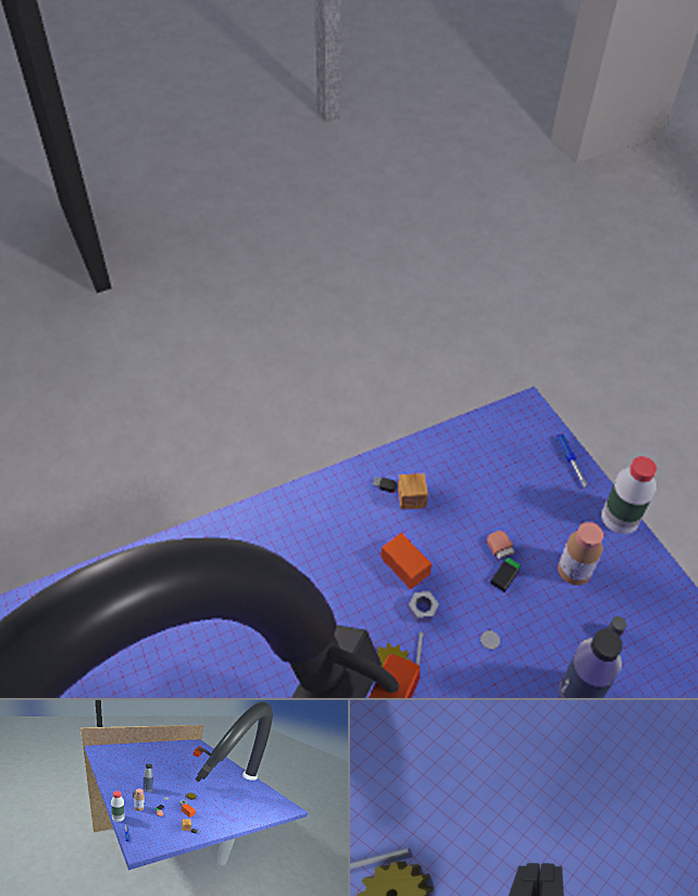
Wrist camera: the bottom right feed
the driver bit left-right relation to gripper = left
the gear left-right relation to gripper = left
Wrist-cam up/down from the gripper axis toward the gear = down
the driver bit range from camera (mm) = 162
fingers to the gear forward along the gripper's axis (mm) = 6
